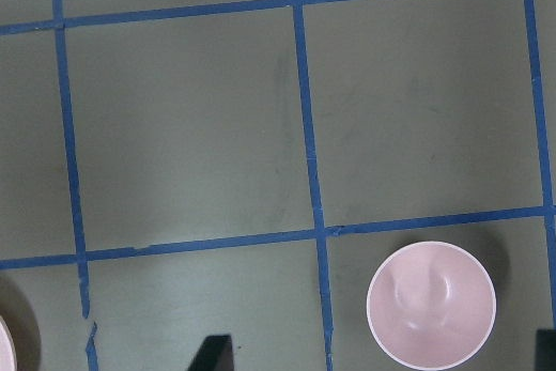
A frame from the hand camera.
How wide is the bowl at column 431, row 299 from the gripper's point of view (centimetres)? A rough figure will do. 12 centimetres
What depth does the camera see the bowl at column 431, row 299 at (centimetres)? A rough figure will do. 50 centimetres
